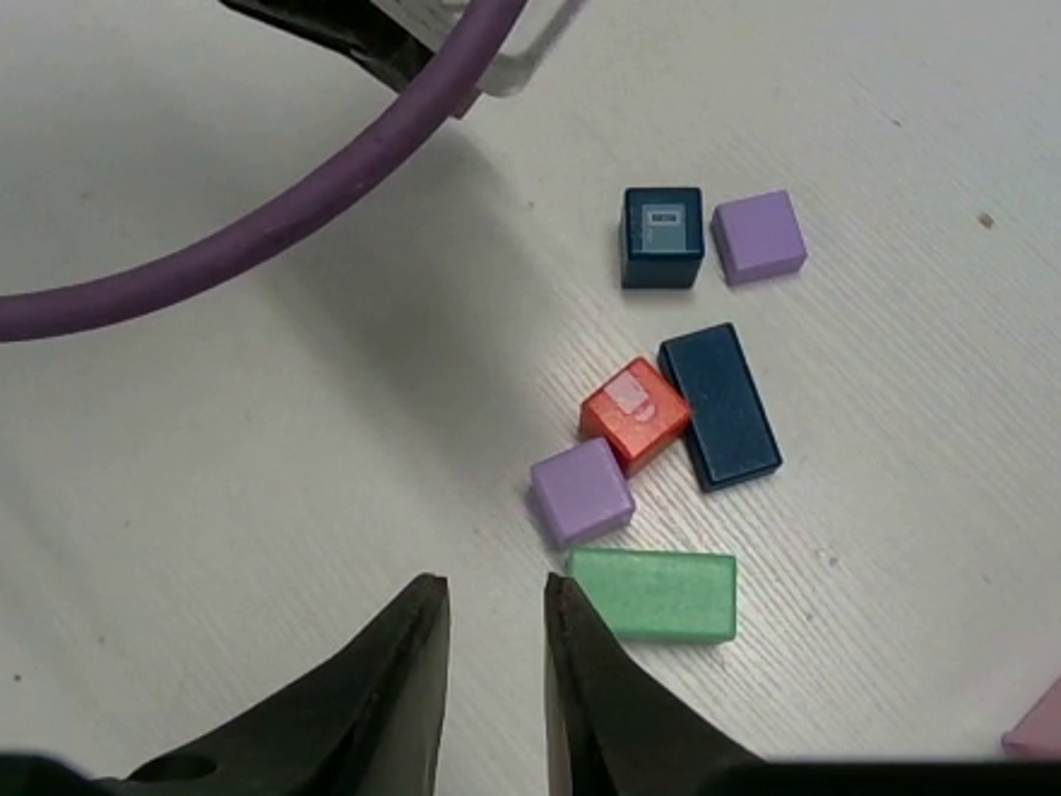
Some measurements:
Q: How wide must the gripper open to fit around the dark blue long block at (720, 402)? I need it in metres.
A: 0.028m.
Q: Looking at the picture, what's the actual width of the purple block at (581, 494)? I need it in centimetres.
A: 3.4cm.
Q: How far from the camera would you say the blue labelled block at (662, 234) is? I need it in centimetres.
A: 35.5cm.
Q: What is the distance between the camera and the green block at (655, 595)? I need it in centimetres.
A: 32.8cm.
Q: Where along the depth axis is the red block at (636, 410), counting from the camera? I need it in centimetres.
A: 34.1cm.
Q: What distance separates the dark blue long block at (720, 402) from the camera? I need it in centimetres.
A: 35.6cm.
